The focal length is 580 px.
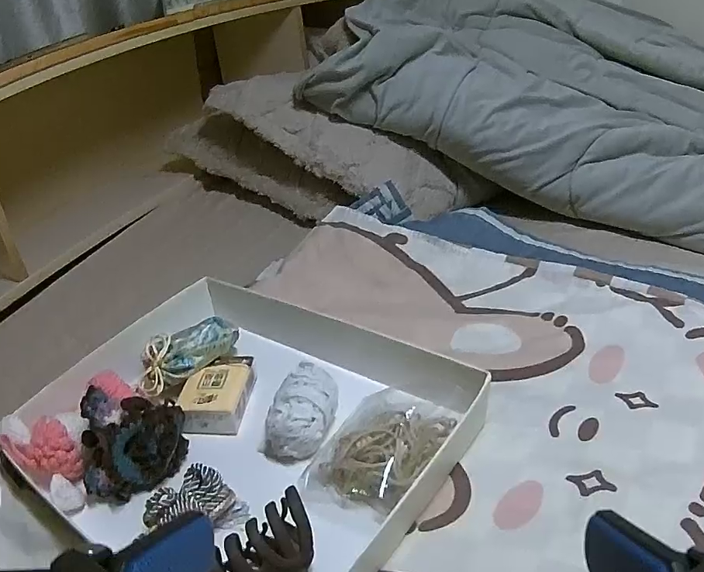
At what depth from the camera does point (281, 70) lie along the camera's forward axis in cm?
117.8

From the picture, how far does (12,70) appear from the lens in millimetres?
647

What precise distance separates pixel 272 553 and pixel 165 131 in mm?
1072

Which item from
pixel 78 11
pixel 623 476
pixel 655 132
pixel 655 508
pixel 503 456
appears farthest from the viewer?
pixel 78 11

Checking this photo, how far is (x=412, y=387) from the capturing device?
473 mm

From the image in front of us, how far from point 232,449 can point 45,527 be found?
0.168 metres

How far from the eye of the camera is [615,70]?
2.689 ft

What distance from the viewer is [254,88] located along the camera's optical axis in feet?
2.820

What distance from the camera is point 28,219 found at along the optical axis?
93.5cm

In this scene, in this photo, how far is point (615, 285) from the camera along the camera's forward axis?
1.784 ft

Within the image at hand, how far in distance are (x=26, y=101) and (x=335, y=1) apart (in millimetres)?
730

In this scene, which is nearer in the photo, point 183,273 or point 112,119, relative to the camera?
point 183,273

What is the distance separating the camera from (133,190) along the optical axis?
96.2 centimetres

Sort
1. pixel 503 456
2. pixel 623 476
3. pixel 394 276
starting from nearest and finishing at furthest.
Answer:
pixel 623 476 < pixel 503 456 < pixel 394 276

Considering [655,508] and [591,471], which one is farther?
[591,471]

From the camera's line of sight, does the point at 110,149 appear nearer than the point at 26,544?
No

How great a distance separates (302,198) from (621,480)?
0.596 m

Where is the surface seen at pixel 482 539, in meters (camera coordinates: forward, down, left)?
(0.343, 0.163, -0.084)

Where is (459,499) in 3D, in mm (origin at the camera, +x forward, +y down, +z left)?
(377, 147, -74)

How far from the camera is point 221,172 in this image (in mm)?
913

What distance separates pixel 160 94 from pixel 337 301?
2.608ft

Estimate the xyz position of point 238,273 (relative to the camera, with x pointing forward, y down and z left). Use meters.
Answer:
(0.733, -0.018, 0.145)

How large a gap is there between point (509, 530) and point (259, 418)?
0.224 m
